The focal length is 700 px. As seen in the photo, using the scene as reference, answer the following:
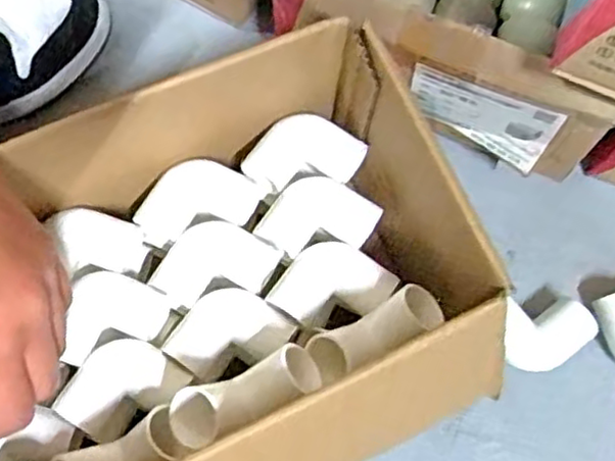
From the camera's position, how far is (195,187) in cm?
41.6

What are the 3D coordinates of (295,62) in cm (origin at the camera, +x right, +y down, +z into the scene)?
(-0.6, -9.1, 37.9)

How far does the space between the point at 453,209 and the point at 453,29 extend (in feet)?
0.34

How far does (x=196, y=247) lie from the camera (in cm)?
40.2

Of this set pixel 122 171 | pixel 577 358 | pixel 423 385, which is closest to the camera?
pixel 423 385

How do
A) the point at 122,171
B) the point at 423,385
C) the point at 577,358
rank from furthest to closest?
the point at 577,358
the point at 122,171
the point at 423,385

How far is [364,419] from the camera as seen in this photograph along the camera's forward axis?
1.072 ft

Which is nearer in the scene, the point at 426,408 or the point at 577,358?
the point at 426,408

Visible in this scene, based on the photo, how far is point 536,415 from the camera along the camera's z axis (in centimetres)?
42.6

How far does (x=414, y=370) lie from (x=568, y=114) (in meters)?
0.18

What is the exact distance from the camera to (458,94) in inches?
16.47

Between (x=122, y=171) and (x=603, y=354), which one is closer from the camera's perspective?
(x=122, y=171)

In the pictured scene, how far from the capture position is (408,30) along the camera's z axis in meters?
0.39

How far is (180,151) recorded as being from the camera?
0.40 meters

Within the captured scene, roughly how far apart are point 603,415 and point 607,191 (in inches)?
5.83

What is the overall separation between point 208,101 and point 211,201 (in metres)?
0.07

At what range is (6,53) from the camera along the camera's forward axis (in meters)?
0.44

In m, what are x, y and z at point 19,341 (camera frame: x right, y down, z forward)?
(-0.115, 0.044, 0.278)

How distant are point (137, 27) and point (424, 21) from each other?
0.23 m

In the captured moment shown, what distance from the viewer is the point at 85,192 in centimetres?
38.7

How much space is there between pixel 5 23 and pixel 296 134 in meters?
0.20

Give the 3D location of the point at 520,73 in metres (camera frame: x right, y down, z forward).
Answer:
(0.114, -0.084, 0.377)

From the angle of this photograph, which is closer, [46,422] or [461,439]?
[46,422]
